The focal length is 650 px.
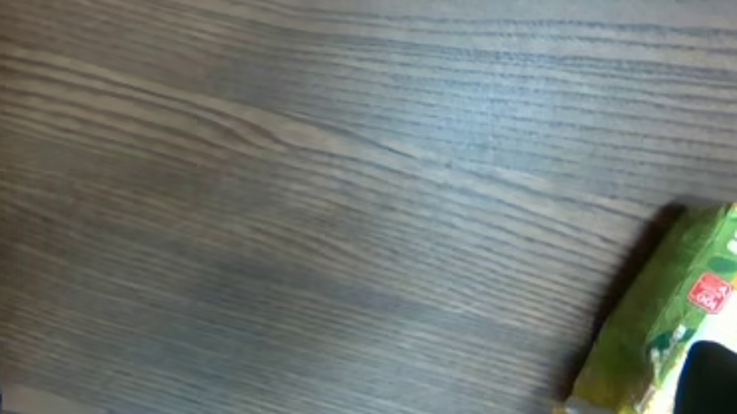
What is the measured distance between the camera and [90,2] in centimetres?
29.8

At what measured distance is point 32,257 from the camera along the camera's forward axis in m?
0.31

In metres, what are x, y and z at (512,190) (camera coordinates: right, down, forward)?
(0.069, -0.009, 0.318)

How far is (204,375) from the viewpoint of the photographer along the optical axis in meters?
0.32

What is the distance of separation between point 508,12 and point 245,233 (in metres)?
0.17

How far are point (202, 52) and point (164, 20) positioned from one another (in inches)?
0.95

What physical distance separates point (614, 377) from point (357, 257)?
0.12 meters

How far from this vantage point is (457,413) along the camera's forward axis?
1.077ft

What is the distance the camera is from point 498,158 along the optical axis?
1.036 ft

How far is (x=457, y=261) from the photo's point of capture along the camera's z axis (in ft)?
1.05

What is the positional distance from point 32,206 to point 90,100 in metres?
0.06

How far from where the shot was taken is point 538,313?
325mm

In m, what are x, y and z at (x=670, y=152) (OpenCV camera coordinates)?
(0.145, -0.027, 0.320)

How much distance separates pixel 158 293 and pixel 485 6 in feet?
0.69

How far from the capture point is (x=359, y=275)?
31.9 centimetres

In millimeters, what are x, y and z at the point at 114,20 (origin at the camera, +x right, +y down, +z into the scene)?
(-123, -90, 300)

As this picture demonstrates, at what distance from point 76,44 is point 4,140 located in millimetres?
59

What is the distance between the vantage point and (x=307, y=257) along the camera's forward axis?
0.32 m
